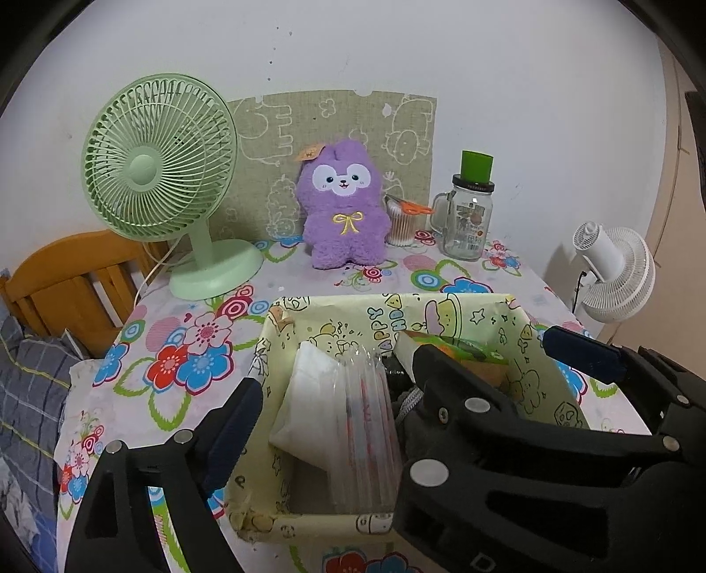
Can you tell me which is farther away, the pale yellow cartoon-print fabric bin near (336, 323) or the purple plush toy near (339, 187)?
the purple plush toy
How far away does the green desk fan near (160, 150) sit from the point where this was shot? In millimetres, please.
approx. 192 millimetres
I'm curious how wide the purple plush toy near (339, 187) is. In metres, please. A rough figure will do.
approx. 0.12 metres
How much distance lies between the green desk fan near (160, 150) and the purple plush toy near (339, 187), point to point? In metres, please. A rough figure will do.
approx. 0.26 metres
